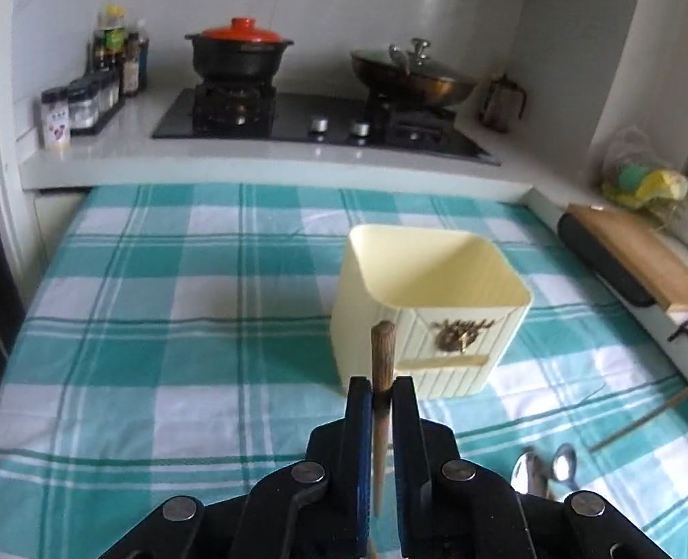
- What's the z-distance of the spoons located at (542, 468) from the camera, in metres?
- Estimated at 0.325m.
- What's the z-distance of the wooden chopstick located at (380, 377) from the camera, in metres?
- Estimated at 0.116m.
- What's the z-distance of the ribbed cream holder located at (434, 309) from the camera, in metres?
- Estimated at 0.325m.
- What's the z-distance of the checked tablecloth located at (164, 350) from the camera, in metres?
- Estimated at 0.399m.
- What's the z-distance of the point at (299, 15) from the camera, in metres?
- Estimated at 1.018m.
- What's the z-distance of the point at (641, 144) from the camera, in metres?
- Estimated at 0.833m.
